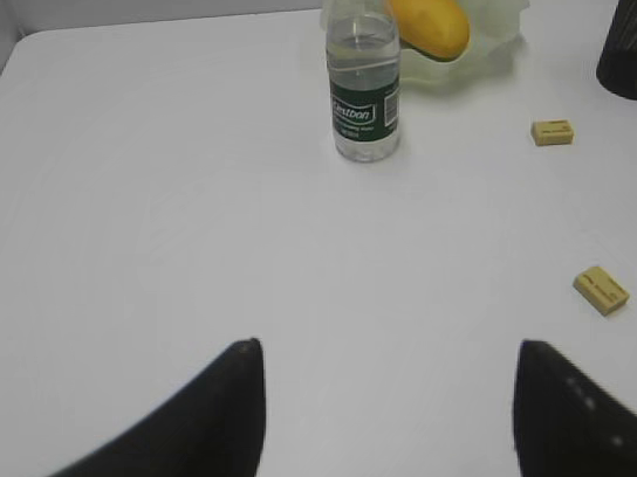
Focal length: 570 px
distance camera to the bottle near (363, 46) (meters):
0.437
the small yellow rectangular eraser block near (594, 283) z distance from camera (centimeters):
40.9
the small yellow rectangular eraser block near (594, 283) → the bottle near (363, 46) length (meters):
0.243
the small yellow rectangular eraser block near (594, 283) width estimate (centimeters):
3.2
